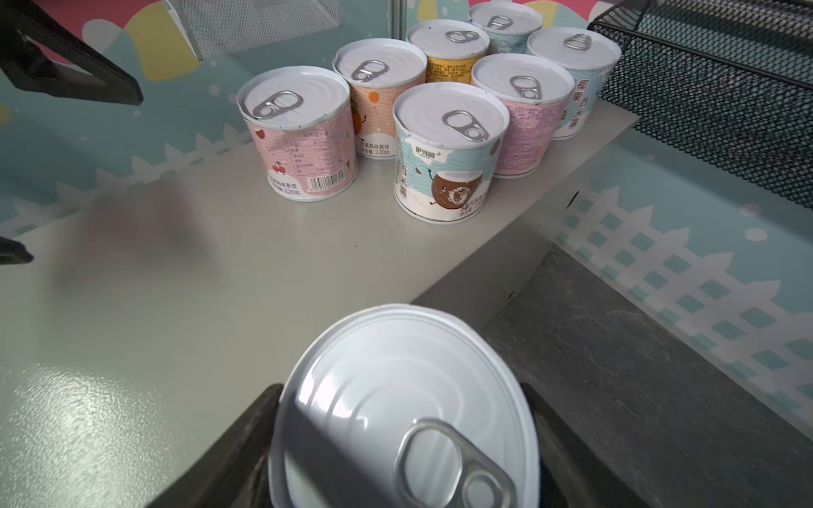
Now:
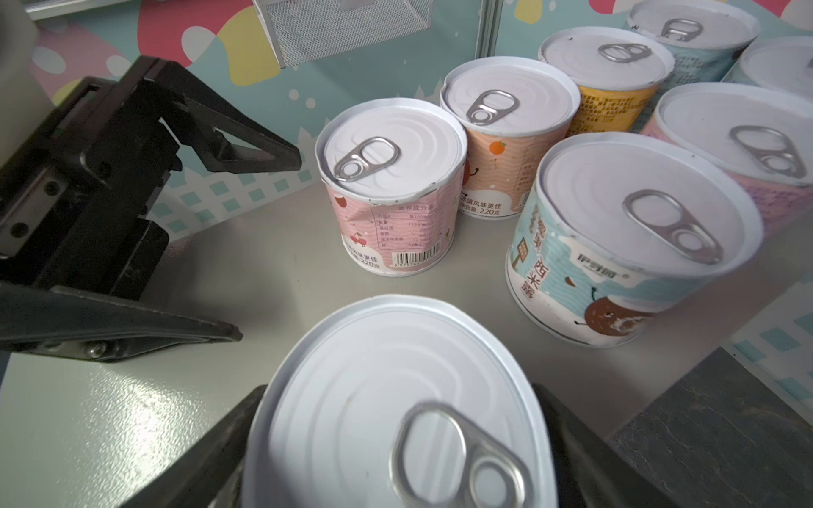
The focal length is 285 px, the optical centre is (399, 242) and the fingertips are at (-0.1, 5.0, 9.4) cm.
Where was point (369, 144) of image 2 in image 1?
[279, 96]
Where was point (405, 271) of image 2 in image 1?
[319, 195]
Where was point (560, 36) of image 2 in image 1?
[423, 26]
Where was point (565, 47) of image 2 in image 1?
[424, 33]
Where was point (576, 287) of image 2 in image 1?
[421, 173]
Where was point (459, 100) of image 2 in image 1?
[347, 67]
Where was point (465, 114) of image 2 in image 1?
[350, 75]
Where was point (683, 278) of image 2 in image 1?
[465, 148]
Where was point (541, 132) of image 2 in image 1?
[399, 84]
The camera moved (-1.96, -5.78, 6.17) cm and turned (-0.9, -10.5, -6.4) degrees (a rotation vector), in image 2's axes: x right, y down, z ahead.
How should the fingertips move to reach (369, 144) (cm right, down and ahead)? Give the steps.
In image 1: (279, 96)
Lens distortion: small, but non-square pixels can throw off triangulation
Depth ≈ 14.4 cm
Right of the camera ≈ -1.5 cm
Down from the camera ≈ -4.6 cm
Offset = (right, down, depth) − fingertips = (-1.5, -4.6, 14.4) − (-0.1, 5.0, 9.4) = (-1.4, -9.6, 5.0) cm
Between the fingers? no
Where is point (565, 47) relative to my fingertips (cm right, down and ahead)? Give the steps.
In image 1: (424, 33)
Lens distortion: small
With the camera's turn undone = (424, 33) rotated by (0.9, 10.5, 6.4) degrees = (504, 24)
Disparity in x = 504 − 565 = -61 px
Pixels from centre = 504 − 399 = 105 px
Depth = (focal length × move right − pixels from centre × move ahead) ÷ disparity = (285 × (-1.96) − 105 × 6.17) ÷ (-61) = (-558.6 − 647.85) ÷ (-61) = -1206.45 ÷ (-61) = 19.8 cm
Right of the camera ≈ 11.5 cm
Down from the camera ≈ -12.7 cm
Offset = (right, down, depth) − fingertips = (11.5, -12.7, 19.8) − (-0.1, 5.0, 9.4) = (11.6, -17.7, 10.4) cm
Between the fingers? no
